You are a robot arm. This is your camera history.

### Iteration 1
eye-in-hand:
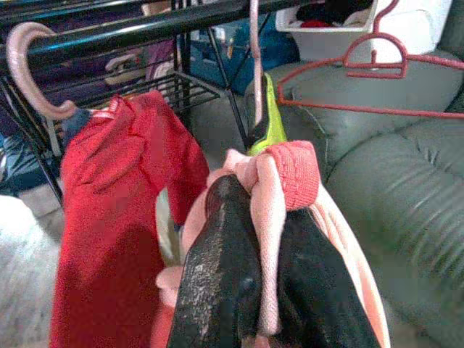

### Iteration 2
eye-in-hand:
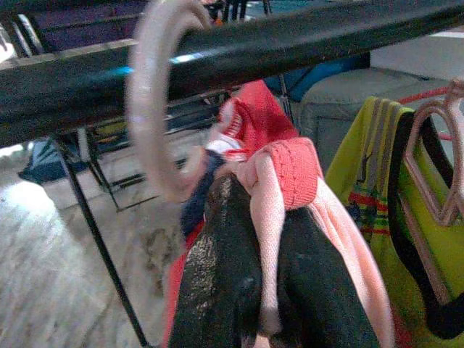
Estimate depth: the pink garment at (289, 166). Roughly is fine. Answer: Looks like 7 centimeters.
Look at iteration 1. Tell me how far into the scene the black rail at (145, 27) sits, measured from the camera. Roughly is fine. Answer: I'd say 20 centimeters.
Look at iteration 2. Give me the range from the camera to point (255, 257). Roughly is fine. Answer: Estimated at 6 centimeters.
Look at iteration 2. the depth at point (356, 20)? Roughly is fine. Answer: About 11 centimeters from the camera.
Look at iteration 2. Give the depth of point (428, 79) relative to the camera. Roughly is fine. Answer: I'd say 66 centimeters.
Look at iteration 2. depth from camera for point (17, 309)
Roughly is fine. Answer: Roughly 80 centimeters.
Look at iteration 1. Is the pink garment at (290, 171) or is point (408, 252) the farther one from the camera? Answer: Point (408, 252).
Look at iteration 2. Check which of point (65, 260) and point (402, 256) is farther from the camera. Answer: Point (65, 260), I'd say.
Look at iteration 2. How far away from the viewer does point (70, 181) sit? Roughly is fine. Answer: Roughly 57 centimeters.
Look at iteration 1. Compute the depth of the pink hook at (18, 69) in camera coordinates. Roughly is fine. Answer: Close to 17 centimeters.
